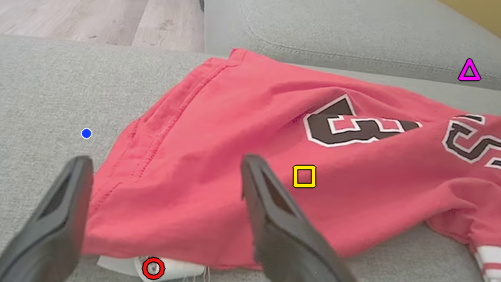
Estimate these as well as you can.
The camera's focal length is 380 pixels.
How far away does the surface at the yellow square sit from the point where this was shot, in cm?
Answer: 22.9
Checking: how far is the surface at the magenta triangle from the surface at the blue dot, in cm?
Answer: 64.9
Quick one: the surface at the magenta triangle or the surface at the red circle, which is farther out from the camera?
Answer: surface at the magenta triangle
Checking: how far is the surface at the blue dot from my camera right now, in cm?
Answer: 25.3
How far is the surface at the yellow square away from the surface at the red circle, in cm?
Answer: 10.3
